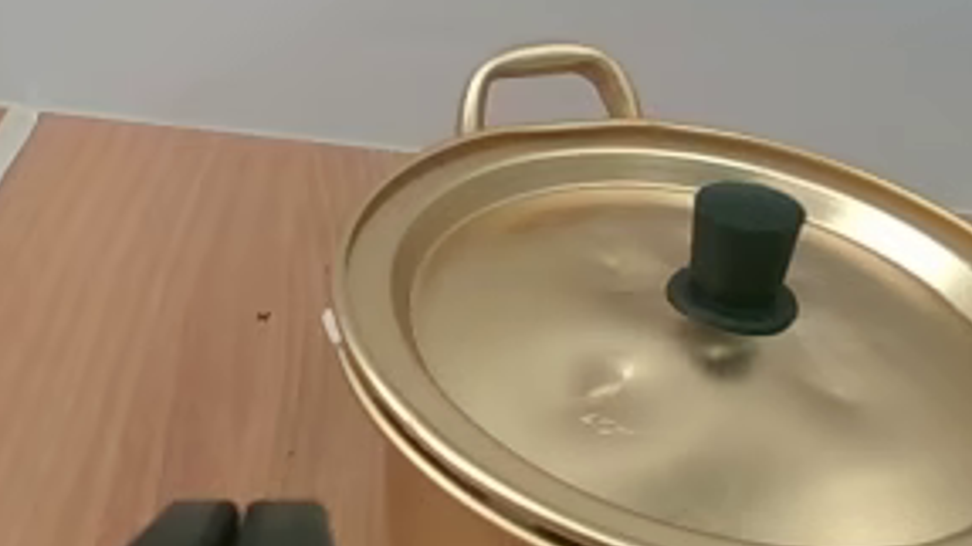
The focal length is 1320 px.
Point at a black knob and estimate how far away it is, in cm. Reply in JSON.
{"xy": [726, 286], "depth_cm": 27.4}
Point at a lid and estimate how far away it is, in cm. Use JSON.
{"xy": [712, 354], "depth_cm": 26.7}
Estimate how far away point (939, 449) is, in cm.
25.4
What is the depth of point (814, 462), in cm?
24.7
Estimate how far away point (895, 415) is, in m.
0.261
